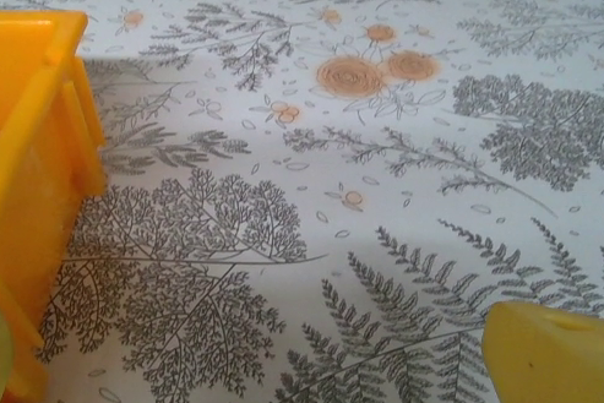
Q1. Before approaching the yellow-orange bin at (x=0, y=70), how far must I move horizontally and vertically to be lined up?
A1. Left by 0.106 m, then up by 0.014 m.

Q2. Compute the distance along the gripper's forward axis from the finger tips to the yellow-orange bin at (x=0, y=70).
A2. 0.135 m.

